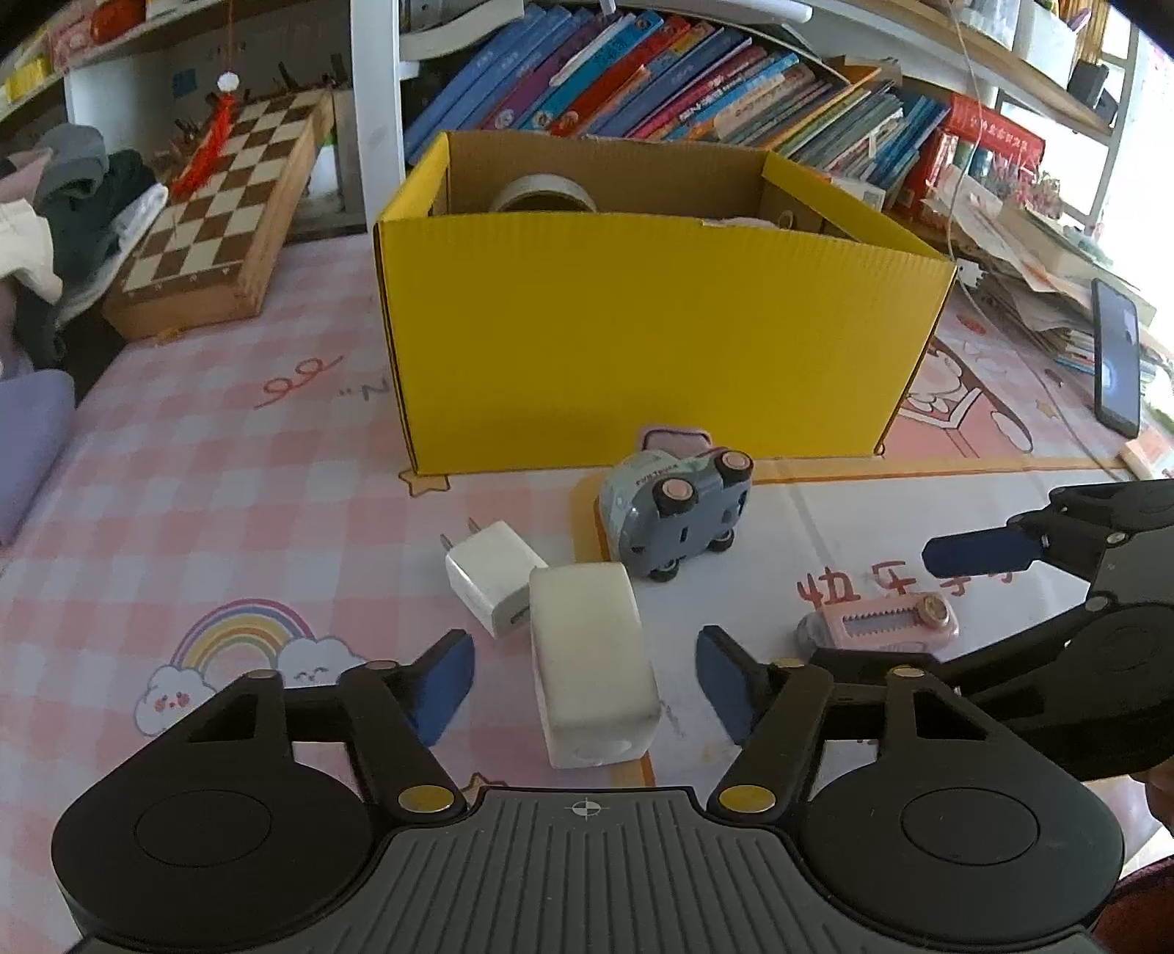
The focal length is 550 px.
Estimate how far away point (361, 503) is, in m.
0.227
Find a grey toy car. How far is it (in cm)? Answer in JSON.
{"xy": [672, 514], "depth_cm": 18.6}
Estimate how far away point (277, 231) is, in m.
0.348
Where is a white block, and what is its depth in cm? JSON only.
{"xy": [591, 661], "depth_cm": 14.3}
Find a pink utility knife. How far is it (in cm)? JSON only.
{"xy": [881, 624], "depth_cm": 18.4}
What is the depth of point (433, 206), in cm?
24.4
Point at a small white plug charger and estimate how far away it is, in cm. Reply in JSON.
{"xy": [492, 577], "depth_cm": 17.8}
